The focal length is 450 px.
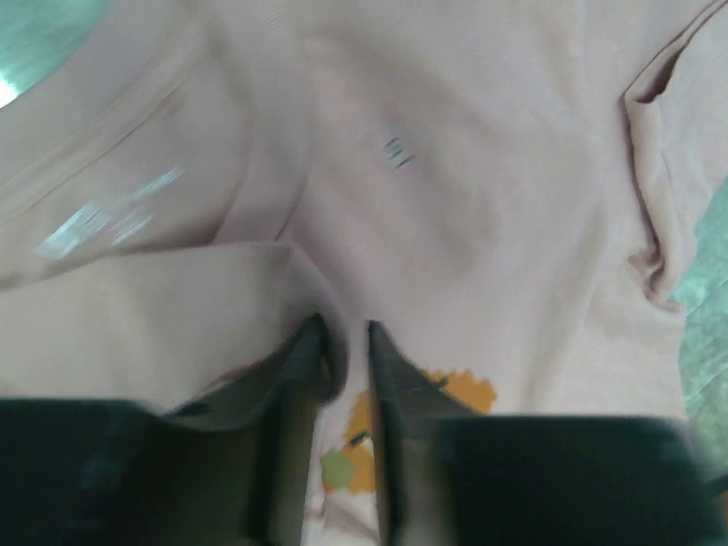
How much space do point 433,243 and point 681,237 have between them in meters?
0.172

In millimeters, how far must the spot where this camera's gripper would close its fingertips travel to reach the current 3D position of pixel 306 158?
73

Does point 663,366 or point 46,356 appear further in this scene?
point 663,366

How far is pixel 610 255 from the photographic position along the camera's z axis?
0.259 metres

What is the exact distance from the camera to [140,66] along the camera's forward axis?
147mm

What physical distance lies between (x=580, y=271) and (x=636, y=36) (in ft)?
0.394

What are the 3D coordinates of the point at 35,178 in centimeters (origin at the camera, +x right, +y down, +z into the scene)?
(-11.2, -3.4, 15.1)

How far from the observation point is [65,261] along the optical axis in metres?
0.164

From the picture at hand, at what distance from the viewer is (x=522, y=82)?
193 millimetres

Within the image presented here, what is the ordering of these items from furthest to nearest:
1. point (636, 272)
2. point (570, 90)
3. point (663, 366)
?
point (663, 366) > point (636, 272) > point (570, 90)

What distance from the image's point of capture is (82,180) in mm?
155

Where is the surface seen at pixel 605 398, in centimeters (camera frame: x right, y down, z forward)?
(17.9, 9.1, 32.5)

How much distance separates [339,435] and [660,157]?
0.233 metres

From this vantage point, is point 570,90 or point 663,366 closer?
point 570,90

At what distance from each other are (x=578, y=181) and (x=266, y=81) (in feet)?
0.528

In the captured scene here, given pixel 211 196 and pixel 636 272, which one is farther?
pixel 636 272

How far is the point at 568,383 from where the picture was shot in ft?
0.991

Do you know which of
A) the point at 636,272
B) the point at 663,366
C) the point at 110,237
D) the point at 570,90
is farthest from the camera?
the point at 663,366

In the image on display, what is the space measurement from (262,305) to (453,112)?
0.375 feet

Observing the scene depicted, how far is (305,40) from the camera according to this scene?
6.28 inches

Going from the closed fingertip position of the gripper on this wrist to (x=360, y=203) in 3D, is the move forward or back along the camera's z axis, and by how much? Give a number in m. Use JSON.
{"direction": "forward", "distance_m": 0.045}

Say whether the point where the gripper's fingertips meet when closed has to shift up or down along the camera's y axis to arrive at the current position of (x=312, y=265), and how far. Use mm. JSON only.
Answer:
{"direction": "up", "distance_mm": 22}

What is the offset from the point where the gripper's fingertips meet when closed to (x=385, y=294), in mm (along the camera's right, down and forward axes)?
(17, -9, 71)

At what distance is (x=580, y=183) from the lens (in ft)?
0.747

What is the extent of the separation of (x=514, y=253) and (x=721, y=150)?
0.450 ft

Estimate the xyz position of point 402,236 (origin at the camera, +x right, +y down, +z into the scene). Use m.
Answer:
(0.019, -0.019, 0.209)

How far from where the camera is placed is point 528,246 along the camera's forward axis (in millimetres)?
236
